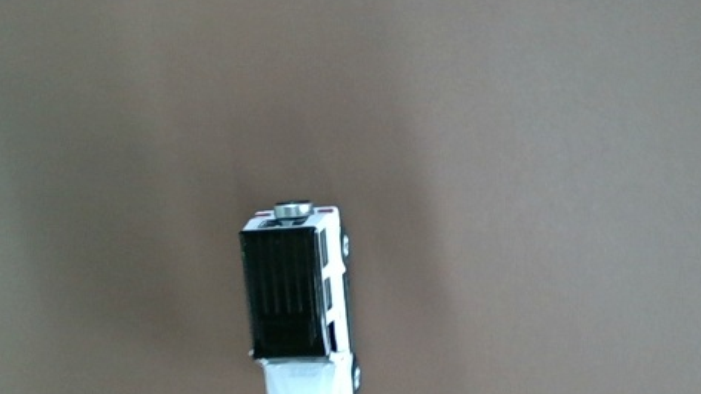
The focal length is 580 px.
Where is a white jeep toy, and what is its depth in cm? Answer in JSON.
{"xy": [295, 246], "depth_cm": 29.1}
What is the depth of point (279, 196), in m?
0.343
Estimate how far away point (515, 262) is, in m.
0.324
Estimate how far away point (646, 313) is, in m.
0.315
